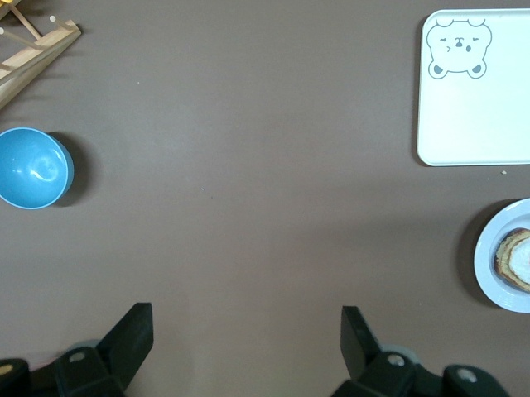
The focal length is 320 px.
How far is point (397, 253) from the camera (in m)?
0.611
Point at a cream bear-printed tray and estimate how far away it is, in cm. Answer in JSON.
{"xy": [474, 117], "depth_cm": 57.8}
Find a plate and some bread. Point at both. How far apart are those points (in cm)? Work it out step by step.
Plate: pixel (503, 294), depth ≈ 59.7 cm
Bread: pixel (512, 255), depth ≈ 58.8 cm
Gap in the image plane ≈ 7.4 cm
Depth gap = 59.7 - 58.8 = 0.9 cm
Straight-line distance = √(gap in the image plane² + depth gap²) = √(7.4² + 0.9²) = 7.5 cm
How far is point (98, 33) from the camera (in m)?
0.549
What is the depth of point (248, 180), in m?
0.586
